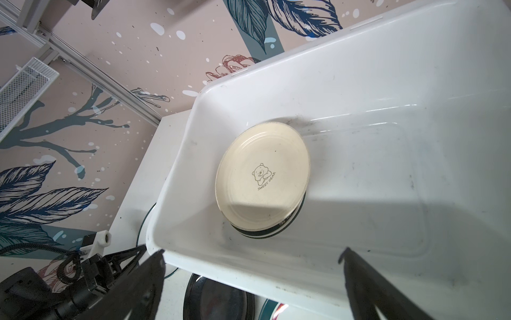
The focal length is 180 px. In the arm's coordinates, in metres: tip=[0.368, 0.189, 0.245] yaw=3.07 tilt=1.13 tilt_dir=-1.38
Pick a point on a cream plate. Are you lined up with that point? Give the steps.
Cream plate: at (263, 171)
Where the gripper would land if lowered vertically: (330, 275)
Offset right in the picture ≈ -0.079 m
Offset up in the picture ≈ 0.163 m
Picture right, in the arm's axes = (cos(yaw), sin(yaw)) = (cos(3.07), sin(3.07)) = (-0.997, 0.072)
Picture up, in the arm's axes = (-sin(yaw), cos(yaw)) = (-0.072, -0.997)
Move = offset right · picture right + offset up · picture up = -0.079 · (-0.997, 0.072) + 0.163 · (-0.072, -0.997) = (0.067, -0.168) m
New position = tip + move = (0.368, 0.189) + (0.067, -0.168) = (0.435, 0.021) m
Length of the move = √(0.067² + (-0.168)²) = 0.181 m
Lined up (within 0.02 m)? 0.181 ≥ 0.02, so no
